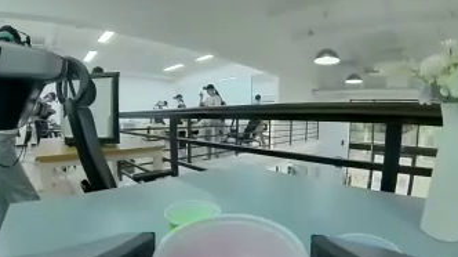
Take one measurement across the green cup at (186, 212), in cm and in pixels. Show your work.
Real size ≈ 7.0 cm
Endpoints: (165, 219), (214, 203)
Size in the image = √((214 - 165)² + (219 - 203)²) = 52 px
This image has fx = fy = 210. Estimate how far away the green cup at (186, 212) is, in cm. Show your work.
Distance = focal length × real size / size in the image = 210 × 7.0 / 52 = 28.3 cm
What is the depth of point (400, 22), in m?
3.645
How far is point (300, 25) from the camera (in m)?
4.830
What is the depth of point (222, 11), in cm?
387.4
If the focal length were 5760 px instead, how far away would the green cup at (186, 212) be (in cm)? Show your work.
Distance = focal length × real size / size in the image = 5760 × 7.0 / 52 = 775.4 cm
